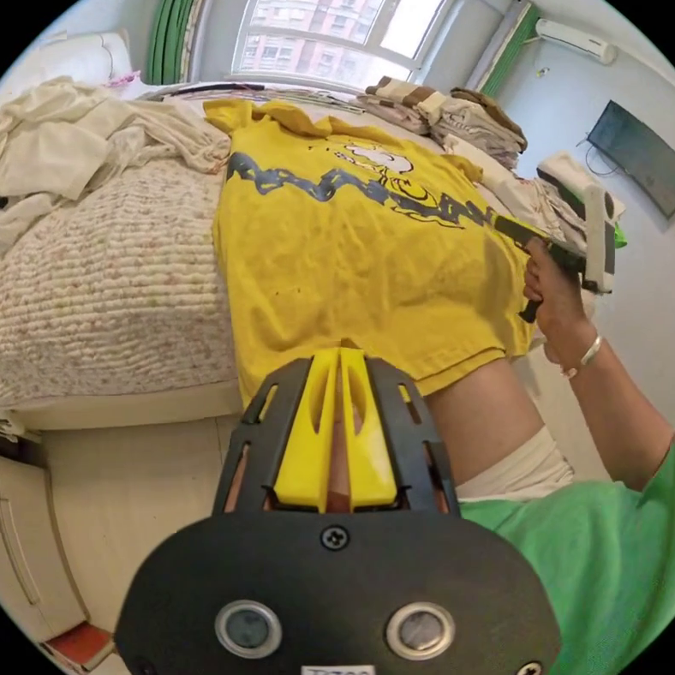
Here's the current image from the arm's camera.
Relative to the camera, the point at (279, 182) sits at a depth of 285 mm.
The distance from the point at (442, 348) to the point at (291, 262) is 206 mm.
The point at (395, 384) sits 96 mm from the camera.
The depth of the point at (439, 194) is 427 mm.
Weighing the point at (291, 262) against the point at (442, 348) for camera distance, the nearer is the point at (291, 262).
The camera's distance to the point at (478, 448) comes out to 254 mm.
